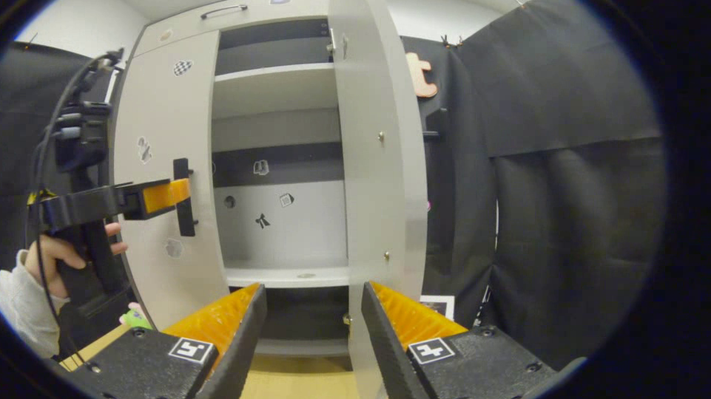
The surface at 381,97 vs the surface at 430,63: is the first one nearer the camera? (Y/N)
Y
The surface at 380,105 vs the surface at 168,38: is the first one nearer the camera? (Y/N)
Y
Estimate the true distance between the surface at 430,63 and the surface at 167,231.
113.4 cm
